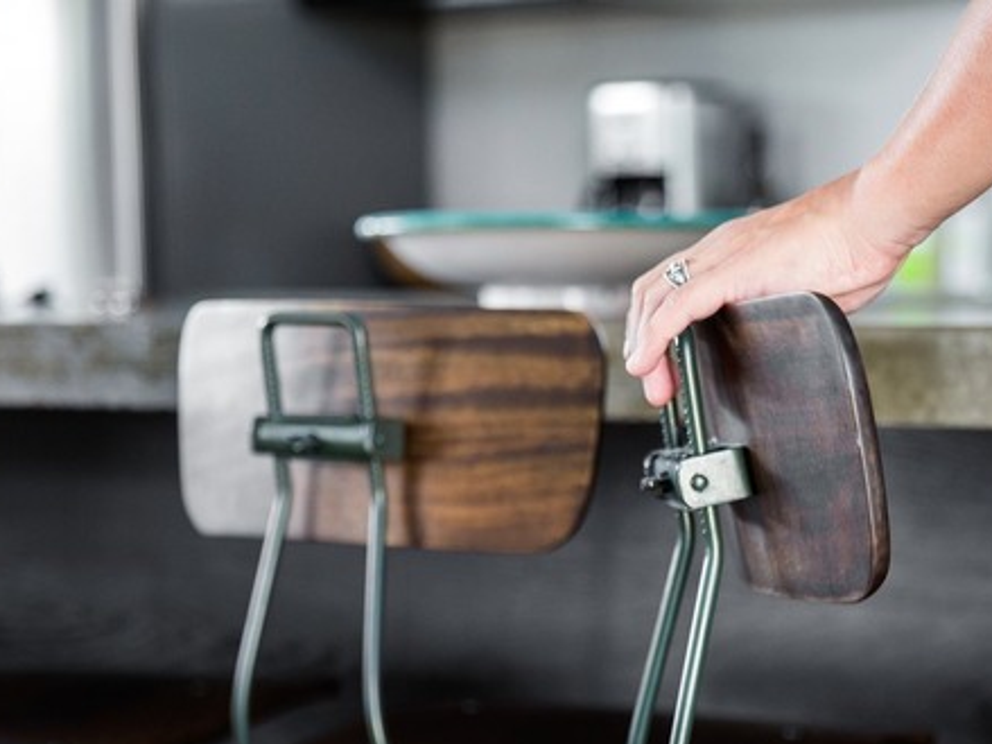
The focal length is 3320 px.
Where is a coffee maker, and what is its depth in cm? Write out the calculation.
Location: (669, 150)
Edges: (588, 136), (758, 161)
Size in pixels = sqrt((758 - 588)^2 + (161 - 136)^2) = 172 px
Actual size: about 20.0 cm
Depth = focal length * actual size / size in pixels = 3320 * 20.0 / 172 = 386.0 cm
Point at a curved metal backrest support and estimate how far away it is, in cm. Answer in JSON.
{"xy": [782, 552], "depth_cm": 196.2}
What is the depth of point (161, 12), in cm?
354.3
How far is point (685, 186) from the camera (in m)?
3.858
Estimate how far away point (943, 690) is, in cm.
258.9
